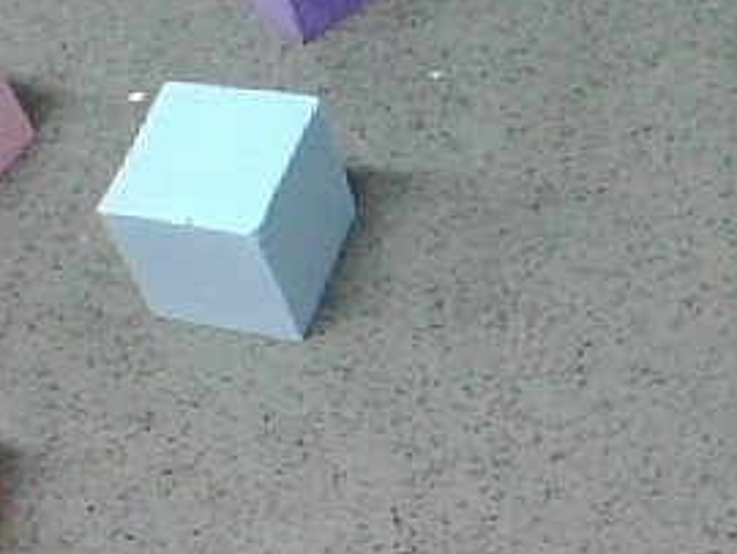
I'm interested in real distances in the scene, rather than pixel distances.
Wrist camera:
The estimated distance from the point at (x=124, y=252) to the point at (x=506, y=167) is fourteen centimetres.
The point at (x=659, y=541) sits forty centimetres from the camera.
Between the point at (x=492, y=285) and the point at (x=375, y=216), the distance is five centimetres.
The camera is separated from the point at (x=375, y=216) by forty-nine centimetres.
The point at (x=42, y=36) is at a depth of fifty-nine centimetres.
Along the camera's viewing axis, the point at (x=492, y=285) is forty-six centimetres out.
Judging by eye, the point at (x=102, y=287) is fifty centimetres from the camera.
